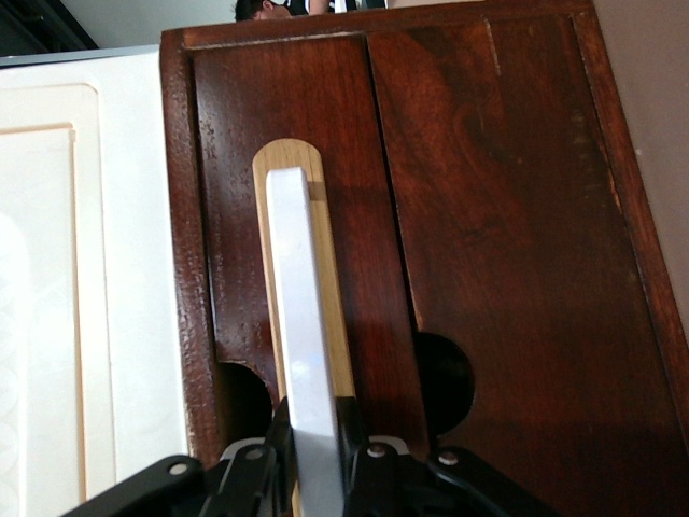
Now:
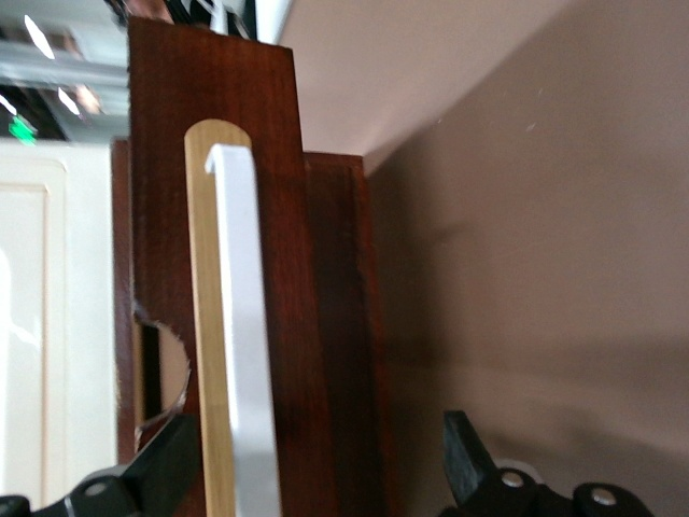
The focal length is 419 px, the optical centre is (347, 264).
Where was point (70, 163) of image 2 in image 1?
[104, 81]
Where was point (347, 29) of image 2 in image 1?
out of view
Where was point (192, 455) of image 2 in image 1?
on the gripper
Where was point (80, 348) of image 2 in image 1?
[129, 377]
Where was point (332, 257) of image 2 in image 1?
[554, 187]
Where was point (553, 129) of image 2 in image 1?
out of view
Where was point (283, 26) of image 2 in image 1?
out of view
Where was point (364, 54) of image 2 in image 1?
out of view
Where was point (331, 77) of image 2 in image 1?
out of view
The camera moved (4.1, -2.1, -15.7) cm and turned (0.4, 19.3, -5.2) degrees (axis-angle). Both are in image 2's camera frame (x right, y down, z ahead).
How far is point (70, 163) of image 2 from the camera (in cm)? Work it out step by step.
In image 1: (104, 81)
Lens distortion: small
Corrected for the turn = (104, 81) rotated by (-0.4, -19.3, 5.2) degrees = (-113, -8)
Shift in x = -113 - 70 = -183 px
Pixels from centre = -113 - 347 = -460 px
Depth = (focal length * move right - pixels from centre * move ahead) / shift = (419 * 4.1 - (-460) * (-15.7)) / (-183) = (1717.9 - 7222) / (-183) = -5504.1 / (-183) = 30.1 cm
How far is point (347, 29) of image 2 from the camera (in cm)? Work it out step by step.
In image 1: out of view, so can't triangulate
Depth: about 39.6 cm
